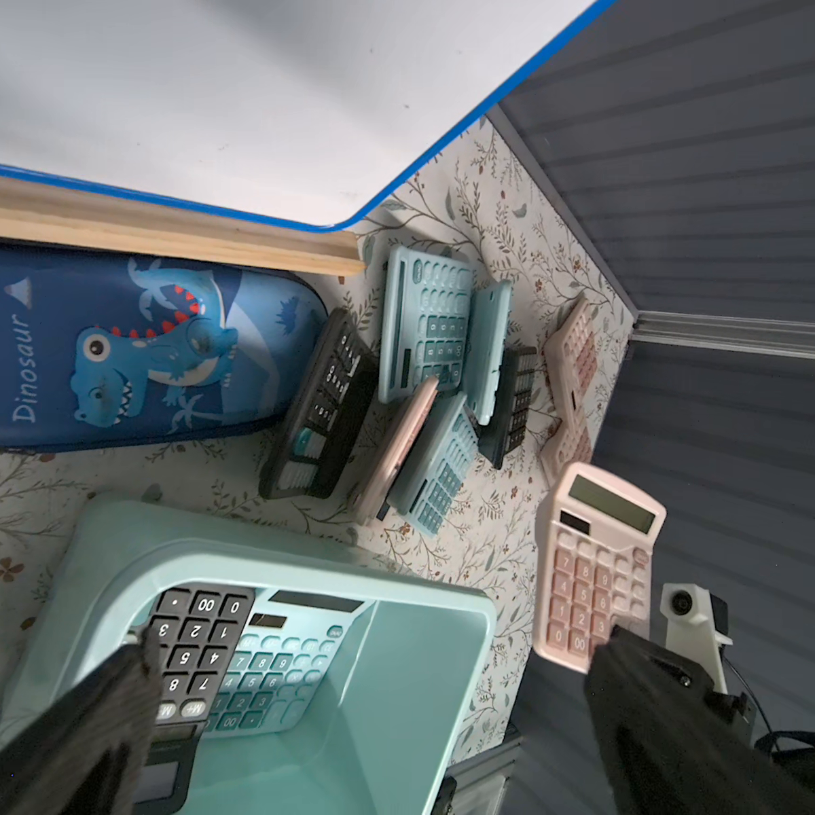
To be in line with the blue dinosaur pencil case @ [91, 344], the fingertips should slide 141 mm to the left.
Reaching the storage box @ [420, 704] means the fingers travel 42 mm to the right, 270 mm down and 160 mm forward.
The camera sees the blue dinosaur pencil case @ [91, 344] at a depth of 234 mm.
The straight-line distance between the gripper tips and the pink calculator @ [597, 565] is 330 mm.
The vertical component of the blue dinosaur pencil case @ [91, 344]'s offset from the gripper axis, in the wrist image, is 9 mm up.
